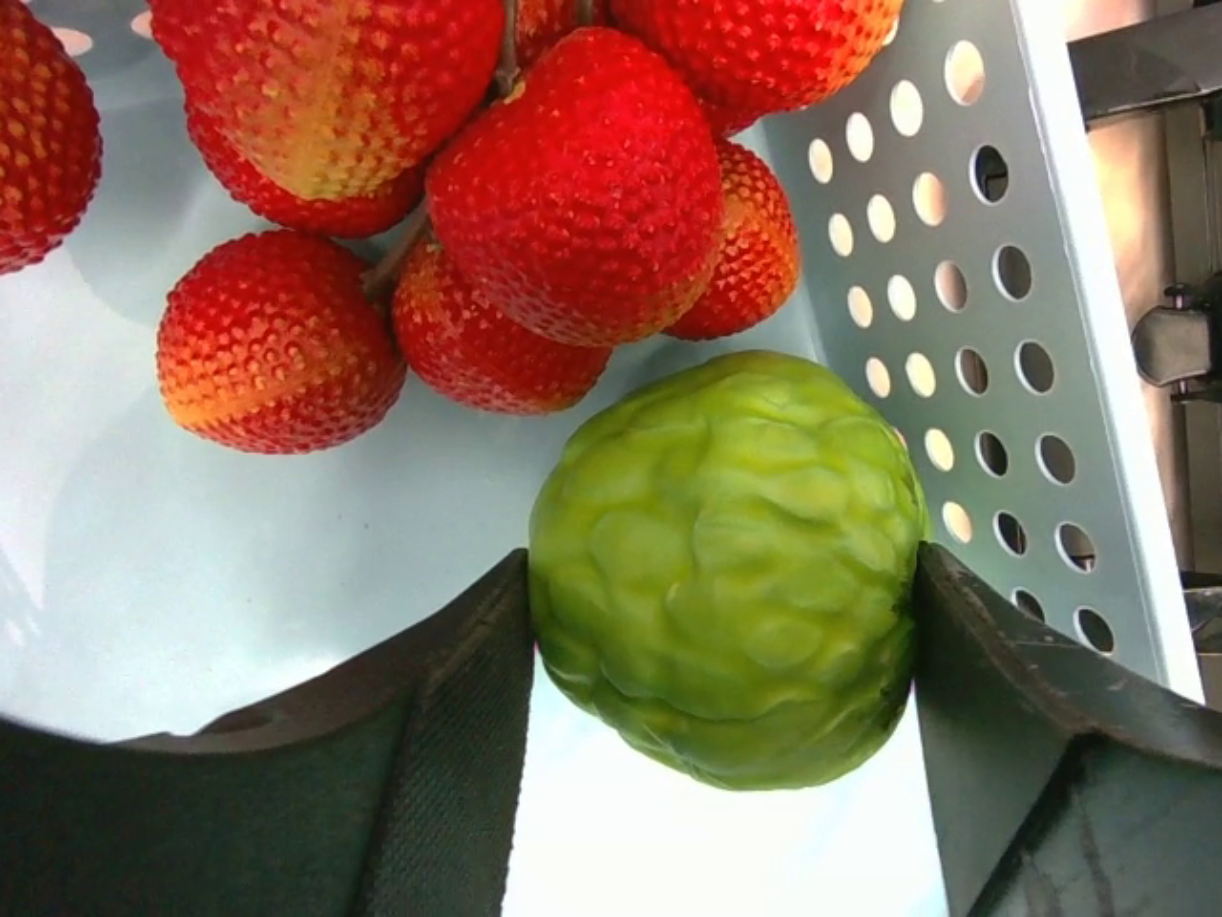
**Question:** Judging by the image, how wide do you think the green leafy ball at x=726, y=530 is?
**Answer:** ~5.8 centimeters

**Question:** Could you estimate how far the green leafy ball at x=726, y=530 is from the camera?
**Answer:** ~11.3 centimeters

